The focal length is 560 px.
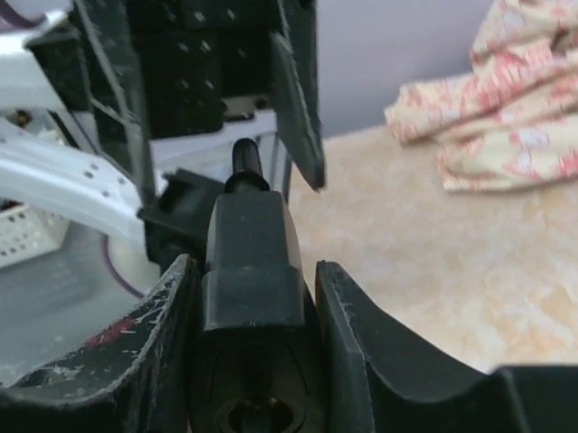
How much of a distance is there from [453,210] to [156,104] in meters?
0.385

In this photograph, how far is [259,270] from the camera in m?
0.113

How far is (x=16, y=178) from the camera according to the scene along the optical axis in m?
0.482

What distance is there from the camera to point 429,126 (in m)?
0.636

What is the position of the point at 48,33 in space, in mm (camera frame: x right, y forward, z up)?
(-161, 363, 122)

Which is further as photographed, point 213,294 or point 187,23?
point 187,23

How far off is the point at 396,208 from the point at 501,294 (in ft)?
0.519

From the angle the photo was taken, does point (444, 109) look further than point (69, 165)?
Yes

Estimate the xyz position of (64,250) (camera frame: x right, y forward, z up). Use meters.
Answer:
(-0.303, 0.747, -0.045)

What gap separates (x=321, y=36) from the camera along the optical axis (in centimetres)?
69.9

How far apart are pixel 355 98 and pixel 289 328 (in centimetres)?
68.4

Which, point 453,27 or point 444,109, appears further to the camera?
point 453,27

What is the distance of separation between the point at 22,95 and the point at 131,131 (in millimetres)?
250

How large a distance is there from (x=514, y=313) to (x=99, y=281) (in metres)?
0.466

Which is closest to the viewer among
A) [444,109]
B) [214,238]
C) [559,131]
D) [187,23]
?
[214,238]

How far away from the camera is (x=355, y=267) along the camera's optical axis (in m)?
0.553

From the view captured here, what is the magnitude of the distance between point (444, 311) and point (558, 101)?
246 mm

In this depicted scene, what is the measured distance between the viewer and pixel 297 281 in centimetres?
11.2

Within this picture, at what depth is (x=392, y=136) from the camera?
0.692 meters

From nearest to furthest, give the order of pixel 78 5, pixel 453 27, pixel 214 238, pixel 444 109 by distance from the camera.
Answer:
pixel 214 238 → pixel 78 5 → pixel 444 109 → pixel 453 27

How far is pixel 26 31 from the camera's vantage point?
377 mm

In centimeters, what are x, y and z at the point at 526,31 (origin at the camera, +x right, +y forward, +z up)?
(26.8, 61.9, 21.0)

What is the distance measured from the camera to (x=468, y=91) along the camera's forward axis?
2.034ft
